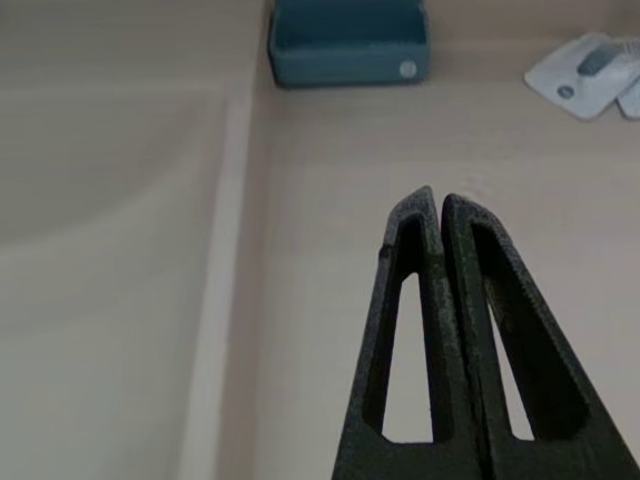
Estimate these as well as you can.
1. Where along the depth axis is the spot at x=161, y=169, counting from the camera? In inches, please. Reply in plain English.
I'd estimate 19.7 inches.
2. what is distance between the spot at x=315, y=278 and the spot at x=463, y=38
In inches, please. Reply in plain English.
About 10.0 inches, straight-line.
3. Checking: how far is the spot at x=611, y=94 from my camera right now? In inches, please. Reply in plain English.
Depth: 19.9 inches.
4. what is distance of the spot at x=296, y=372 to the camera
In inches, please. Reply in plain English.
Approximately 15.5 inches.
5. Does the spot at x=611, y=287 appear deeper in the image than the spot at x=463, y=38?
No.
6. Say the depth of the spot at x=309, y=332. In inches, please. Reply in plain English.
Roughly 16.1 inches.
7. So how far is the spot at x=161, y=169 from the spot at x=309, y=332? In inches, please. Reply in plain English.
Roughly 6.7 inches in a straight line.
